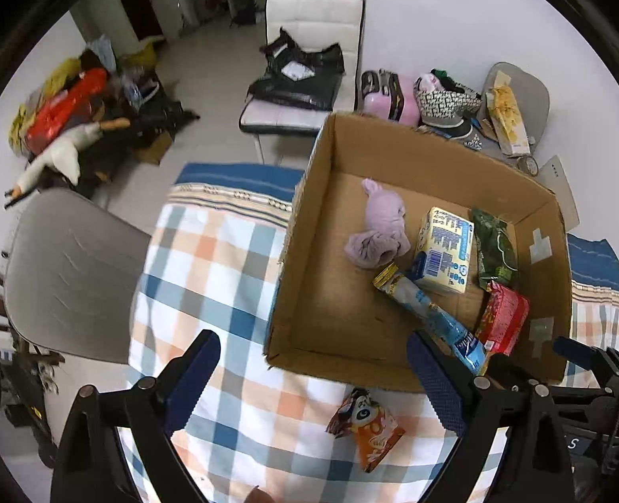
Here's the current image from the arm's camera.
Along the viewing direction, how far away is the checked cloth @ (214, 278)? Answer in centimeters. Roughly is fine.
Roughly 28 cm
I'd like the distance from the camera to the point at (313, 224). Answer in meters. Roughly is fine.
Roughly 0.27 m
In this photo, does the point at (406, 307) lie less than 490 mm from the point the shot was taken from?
Yes
